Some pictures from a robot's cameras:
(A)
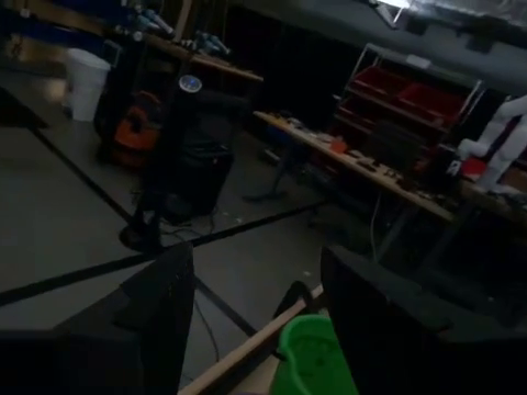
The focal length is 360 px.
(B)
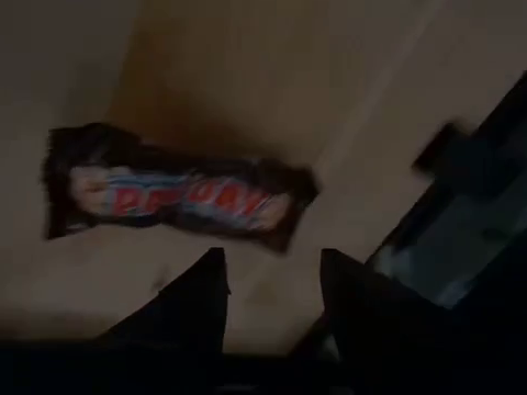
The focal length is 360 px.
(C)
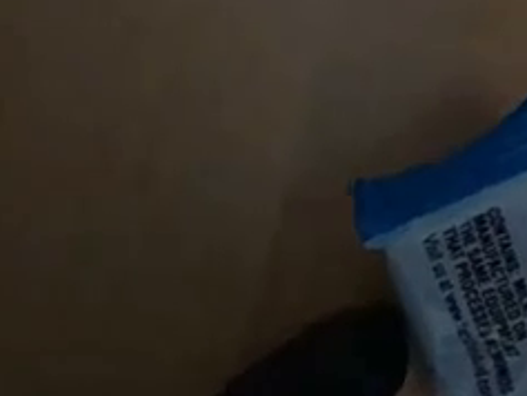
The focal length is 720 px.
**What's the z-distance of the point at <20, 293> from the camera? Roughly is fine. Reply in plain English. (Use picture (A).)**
Looking through the camera, the point at <20, 293> is about 1.4 m away.

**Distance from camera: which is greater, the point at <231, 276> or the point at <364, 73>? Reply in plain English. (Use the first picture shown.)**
Ranking the point at <231, 276> and the point at <364, 73> by depth, the farther comes out as the point at <364, 73>.

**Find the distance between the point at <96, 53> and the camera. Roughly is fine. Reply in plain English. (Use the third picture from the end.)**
The point at <96, 53> lies at roughly 3.7 m from the camera.

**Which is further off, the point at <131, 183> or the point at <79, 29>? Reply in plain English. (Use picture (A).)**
Of the point at <131, 183> and the point at <79, 29>, the one sitting further away is the point at <79, 29>.

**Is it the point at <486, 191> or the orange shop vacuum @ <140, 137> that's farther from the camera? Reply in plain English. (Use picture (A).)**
Comparing the orange shop vacuum @ <140, 137> and the point at <486, 191>, the more distant object is the orange shop vacuum @ <140, 137>.

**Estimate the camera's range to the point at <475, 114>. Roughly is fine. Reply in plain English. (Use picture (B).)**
Along the camera's viewing axis, the point at <475, 114> is 0.2 m out.

